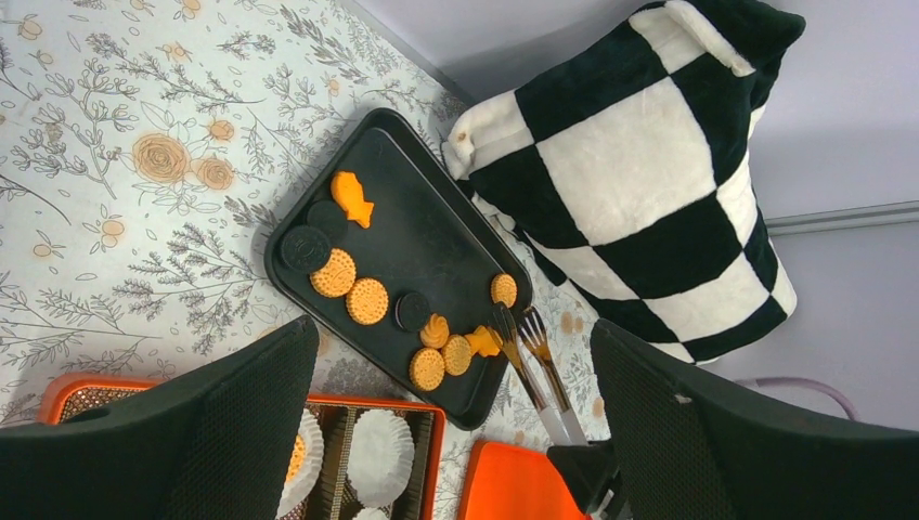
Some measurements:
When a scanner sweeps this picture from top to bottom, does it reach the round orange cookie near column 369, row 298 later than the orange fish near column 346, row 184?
yes
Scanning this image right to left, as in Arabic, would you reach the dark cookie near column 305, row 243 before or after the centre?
after
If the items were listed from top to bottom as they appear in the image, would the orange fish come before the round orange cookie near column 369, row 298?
yes
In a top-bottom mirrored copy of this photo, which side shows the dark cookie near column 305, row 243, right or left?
left
